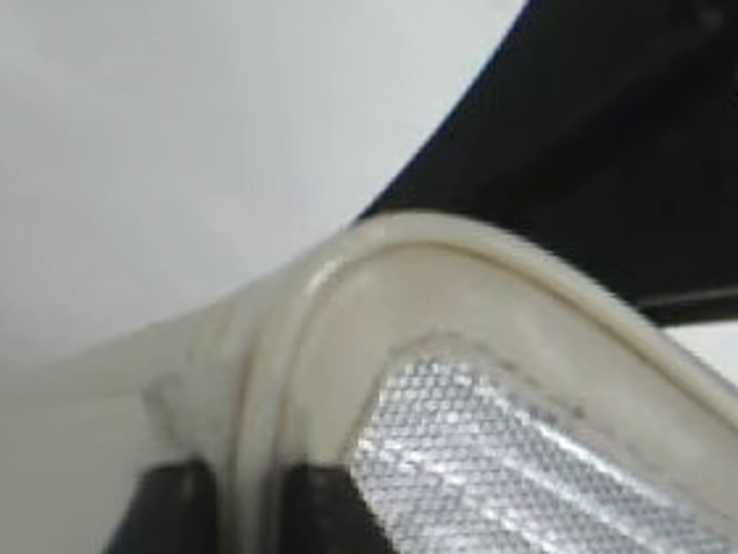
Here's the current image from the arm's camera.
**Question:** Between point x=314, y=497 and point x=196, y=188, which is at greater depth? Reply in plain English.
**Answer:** Point x=196, y=188.

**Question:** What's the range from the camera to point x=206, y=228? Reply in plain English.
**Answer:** Estimated at 29.1 cm.

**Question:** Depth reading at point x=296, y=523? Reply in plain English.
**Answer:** Approximately 10.6 cm.

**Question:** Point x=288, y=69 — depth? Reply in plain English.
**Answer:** About 31.1 cm from the camera.

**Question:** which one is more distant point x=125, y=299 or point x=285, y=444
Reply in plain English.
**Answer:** Point x=125, y=299 is more distant.

